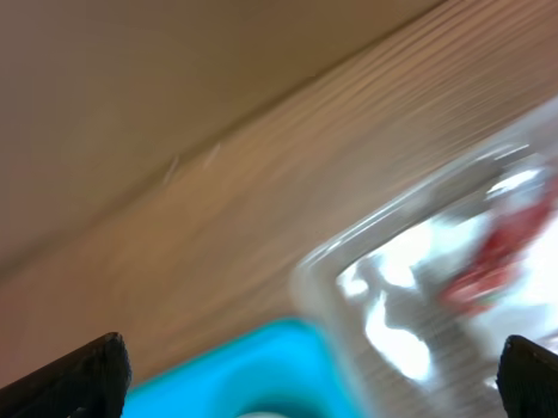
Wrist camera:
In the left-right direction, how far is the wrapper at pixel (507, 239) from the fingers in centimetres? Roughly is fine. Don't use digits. fifteen centimetres to the right
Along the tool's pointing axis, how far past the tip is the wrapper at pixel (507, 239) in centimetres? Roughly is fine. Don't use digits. nineteen centimetres
